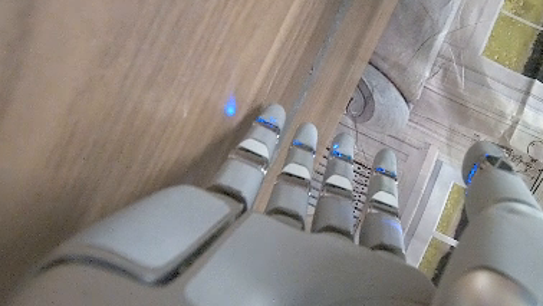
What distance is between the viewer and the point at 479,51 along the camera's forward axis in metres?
0.454

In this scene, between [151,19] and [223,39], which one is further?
[223,39]

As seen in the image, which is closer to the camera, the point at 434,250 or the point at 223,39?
the point at 223,39

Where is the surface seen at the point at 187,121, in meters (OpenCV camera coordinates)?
(-0.032, -0.012, 0.143)

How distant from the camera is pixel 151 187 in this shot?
0.142 m

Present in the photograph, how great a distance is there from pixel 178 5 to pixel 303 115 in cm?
19.5

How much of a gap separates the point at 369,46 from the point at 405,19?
11.4 centimetres

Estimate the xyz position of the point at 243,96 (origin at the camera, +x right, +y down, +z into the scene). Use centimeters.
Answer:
(-1.2, -2.7, 17.6)

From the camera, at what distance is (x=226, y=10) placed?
0.427 ft

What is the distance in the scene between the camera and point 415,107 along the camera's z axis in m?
0.495

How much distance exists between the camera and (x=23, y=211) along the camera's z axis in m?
0.099

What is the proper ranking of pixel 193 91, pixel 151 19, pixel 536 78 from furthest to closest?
pixel 536 78 > pixel 193 91 > pixel 151 19

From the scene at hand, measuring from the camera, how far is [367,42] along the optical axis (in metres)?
0.411

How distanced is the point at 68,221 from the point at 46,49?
5.1 cm

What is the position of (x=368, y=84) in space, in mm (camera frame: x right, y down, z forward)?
(164, -107, 515)

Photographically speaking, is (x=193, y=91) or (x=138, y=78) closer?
(x=138, y=78)

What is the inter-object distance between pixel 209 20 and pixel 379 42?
45.4 centimetres

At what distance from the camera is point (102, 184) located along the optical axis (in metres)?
0.119

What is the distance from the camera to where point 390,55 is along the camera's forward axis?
1.656 ft

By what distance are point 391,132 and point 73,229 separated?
0.468 meters

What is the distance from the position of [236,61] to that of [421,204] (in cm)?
44.0

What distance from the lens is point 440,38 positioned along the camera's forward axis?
1.564 feet

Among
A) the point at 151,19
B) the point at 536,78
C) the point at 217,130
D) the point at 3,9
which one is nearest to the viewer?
the point at 3,9
